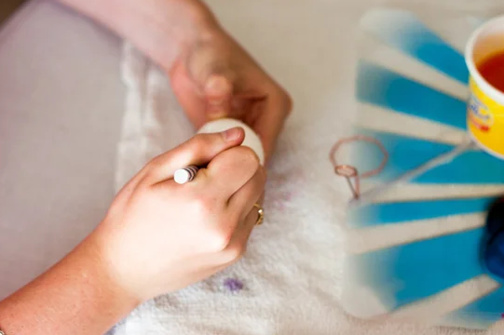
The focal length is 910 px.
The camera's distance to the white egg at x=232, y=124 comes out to 62.6 centimetres.
